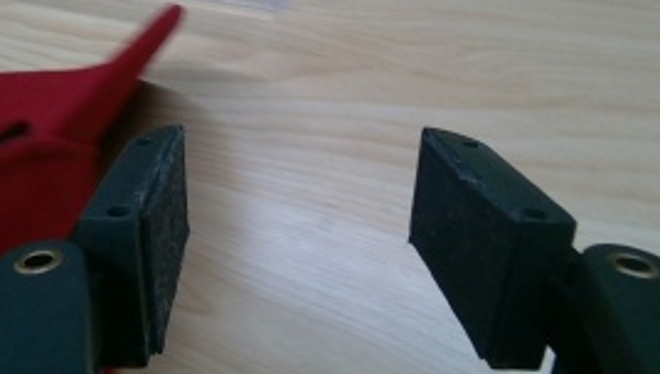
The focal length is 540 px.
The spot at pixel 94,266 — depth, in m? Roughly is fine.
0.07 m.
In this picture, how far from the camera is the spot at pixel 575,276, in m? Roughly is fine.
0.08 m.
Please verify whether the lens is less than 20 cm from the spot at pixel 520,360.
Yes.
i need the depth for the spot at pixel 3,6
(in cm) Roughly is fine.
31 cm.
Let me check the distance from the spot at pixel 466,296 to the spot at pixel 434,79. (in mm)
171 mm.
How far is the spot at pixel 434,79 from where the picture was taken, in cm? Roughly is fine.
25 cm.
